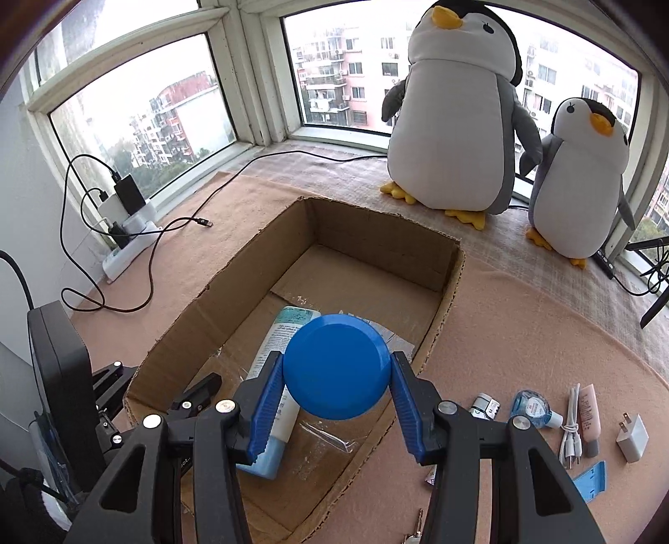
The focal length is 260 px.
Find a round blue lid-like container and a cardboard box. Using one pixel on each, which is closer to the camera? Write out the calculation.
Round blue lid-like container: at (338, 359), depth ≈ 10.6 cm
Cardboard box: at (326, 255), depth ≈ 27.4 cm
Depths: 10.6 < 27.4
Closer to the camera: round blue lid-like container
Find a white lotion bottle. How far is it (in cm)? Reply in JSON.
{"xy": [291, 318], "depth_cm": 21.4}
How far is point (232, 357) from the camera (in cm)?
21.7
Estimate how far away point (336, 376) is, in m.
0.10
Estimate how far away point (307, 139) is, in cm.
49.3
